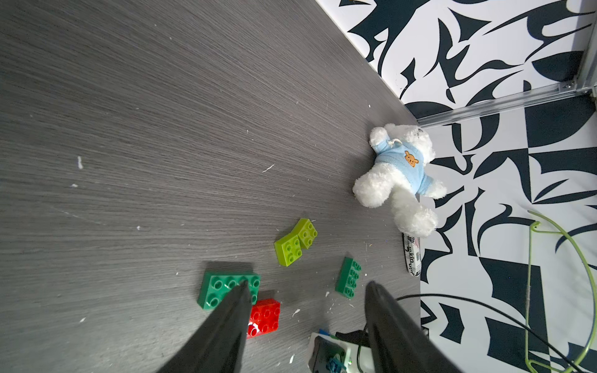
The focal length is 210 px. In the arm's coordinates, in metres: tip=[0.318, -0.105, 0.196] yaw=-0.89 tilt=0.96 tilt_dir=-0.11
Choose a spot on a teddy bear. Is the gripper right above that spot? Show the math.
Teddy bear: at (396, 176)
Going straight down, the gripper lands at: (304, 297)
Error right in the image ≈ 0.403 m
Error up in the image ≈ 0.110 m
Image right, in the arm's axes = (cos(yaw), sin(yaw)) = (cos(-0.89), sin(-0.89)) = (0.629, -0.777)
Image up, in the arm's axes = (-sin(yaw), cos(yaw)) = (0.777, 0.629)
Move = error right × image right + error up × image up = 0.403 × (0.629, -0.777) + 0.110 × (0.777, 0.629) = (0.339, -0.244) m
New position = tip + move = (0.318, -0.105) + (0.339, -0.244) = (0.657, -0.349) m
Length of the move = √(0.339² + (-0.244)²) = 0.418 m
Lined up (within 0.02 m)? 0.418 ≥ 0.02, so no
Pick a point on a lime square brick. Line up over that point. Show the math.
Lime square brick: at (287, 245)
Going straight down, the gripper lands at: (304, 297)
Error right in the image ≈ 0.126 m (measured in the arm's xy plane; from this camera angle, the point appears left of the landing spot)
Error up in the image ≈ -0.007 m (measured in the arm's xy plane; from this camera angle, the point appears above the landing spot)
Image right, in the arm's axes = (cos(yaw), sin(yaw)) = (cos(-0.89), sin(-0.89)) = (0.629, -0.777)
Image up, in the arm's axes = (-sin(yaw), cos(yaw)) = (0.777, 0.629)
Move = error right × image right + error up × image up = 0.126 × (0.629, -0.777) + (-0.007) × (0.777, 0.629) = (0.074, -0.102) m
New position = tip + move = (0.318, -0.105) + (0.074, -0.102) = (0.392, -0.207) m
Length of the move = √(0.074² + (-0.102)²) = 0.126 m
Lined up to begin with (within 0.02 m)? 0.126 ≥ 0.02, so no
